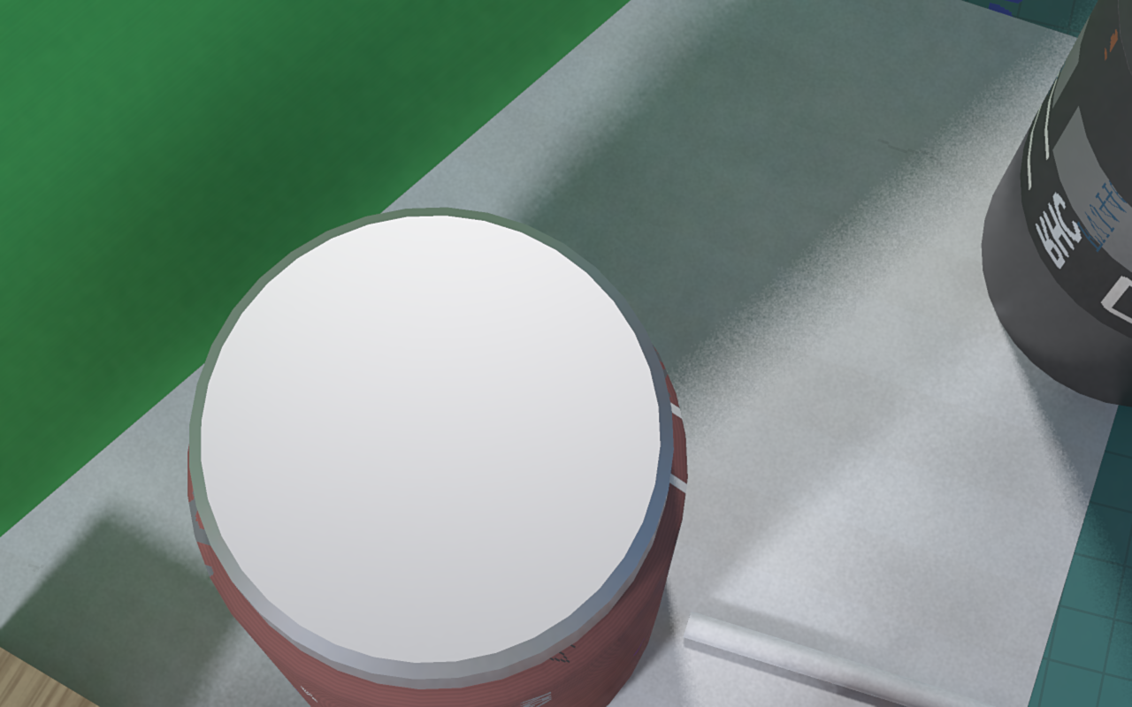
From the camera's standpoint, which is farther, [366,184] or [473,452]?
[366,184]

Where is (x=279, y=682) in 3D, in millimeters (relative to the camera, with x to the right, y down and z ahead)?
(-53, 60, 432)

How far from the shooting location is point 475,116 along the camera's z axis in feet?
1.483

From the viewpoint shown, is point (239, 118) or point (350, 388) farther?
point (239, 118)

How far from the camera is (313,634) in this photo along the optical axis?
0.323 m

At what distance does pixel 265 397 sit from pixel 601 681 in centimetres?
8.2

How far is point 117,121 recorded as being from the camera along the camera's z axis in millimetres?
335

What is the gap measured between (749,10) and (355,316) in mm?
161

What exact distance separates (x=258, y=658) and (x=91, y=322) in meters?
0.079

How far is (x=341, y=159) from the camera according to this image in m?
0.416

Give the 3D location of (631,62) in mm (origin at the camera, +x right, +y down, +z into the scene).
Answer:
(13, -58, 464)

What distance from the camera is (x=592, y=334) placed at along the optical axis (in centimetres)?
33.4

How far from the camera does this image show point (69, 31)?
303 millimetres

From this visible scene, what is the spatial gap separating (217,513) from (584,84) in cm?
16.3

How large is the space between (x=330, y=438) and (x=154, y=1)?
65 millimetres

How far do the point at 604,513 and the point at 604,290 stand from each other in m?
0.032

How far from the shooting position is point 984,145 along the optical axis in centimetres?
46.0

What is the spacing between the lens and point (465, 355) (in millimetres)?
334

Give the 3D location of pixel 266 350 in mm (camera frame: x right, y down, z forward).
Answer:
(-42, 0, 334)

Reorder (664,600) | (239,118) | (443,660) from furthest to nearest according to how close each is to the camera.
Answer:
(664,600), (239,118), (443,660)

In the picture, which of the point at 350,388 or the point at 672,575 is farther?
the point at 672,575

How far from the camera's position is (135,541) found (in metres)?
0.438

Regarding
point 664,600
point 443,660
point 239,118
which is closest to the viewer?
point 443,660
